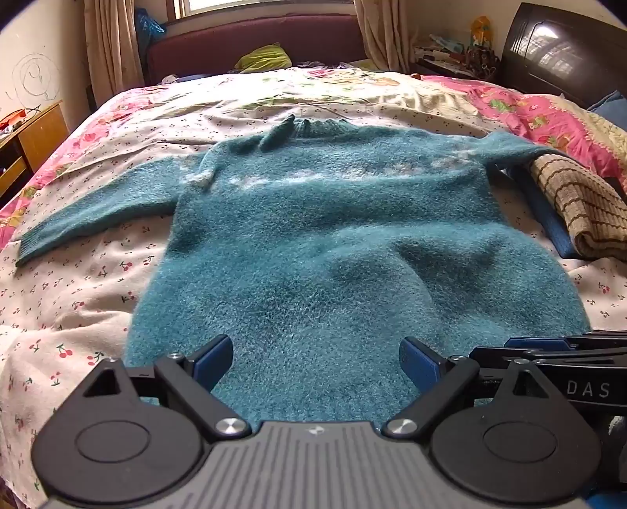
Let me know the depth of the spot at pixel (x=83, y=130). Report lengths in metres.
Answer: 0.710 m
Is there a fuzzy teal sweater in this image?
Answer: yes
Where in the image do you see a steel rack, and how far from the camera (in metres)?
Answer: not in frame
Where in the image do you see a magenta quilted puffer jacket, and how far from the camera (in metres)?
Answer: not in view
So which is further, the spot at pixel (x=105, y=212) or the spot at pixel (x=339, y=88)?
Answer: the spot at pixel (x=339, y=88)
